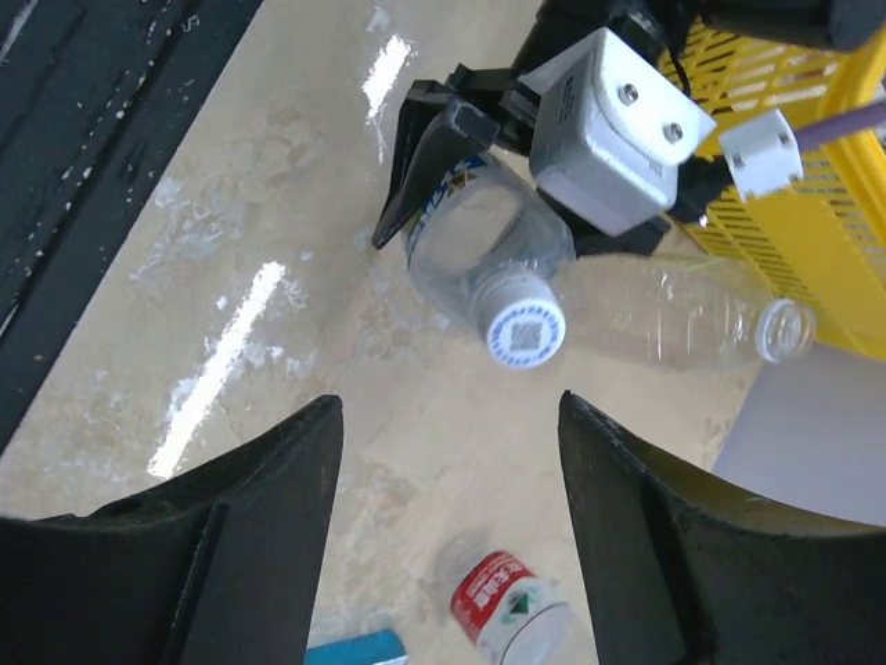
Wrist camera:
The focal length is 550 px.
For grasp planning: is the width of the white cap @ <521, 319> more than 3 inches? no
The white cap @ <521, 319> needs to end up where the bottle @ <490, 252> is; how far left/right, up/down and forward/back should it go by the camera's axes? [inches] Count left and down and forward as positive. [+0.3, -1.1, +1.5]
